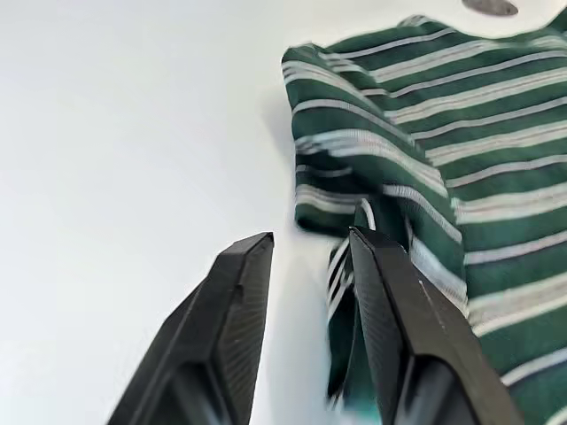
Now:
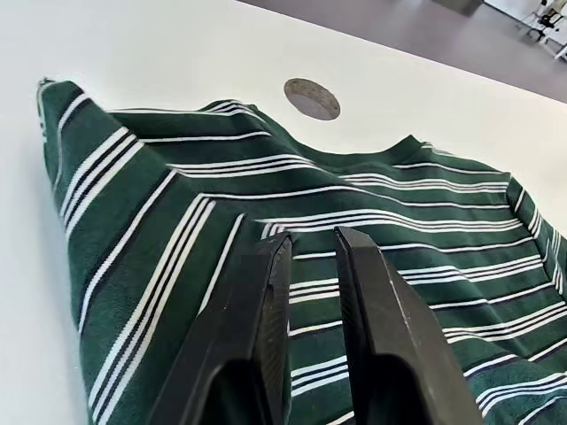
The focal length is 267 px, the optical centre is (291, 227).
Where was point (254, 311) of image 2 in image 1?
on the gripper
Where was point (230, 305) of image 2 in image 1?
on the gripper
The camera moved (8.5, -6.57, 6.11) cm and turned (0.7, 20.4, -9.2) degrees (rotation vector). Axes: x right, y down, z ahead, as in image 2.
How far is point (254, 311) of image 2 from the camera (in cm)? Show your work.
Same point in image 1: it moves with the camera, so can't triangulate
Estimated depth ≈ 6.0 cm
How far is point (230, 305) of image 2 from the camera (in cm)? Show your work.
Same point in image 1: it moves with the camera, so can't triangulate
Estimated depth ≈ 6.2 cm
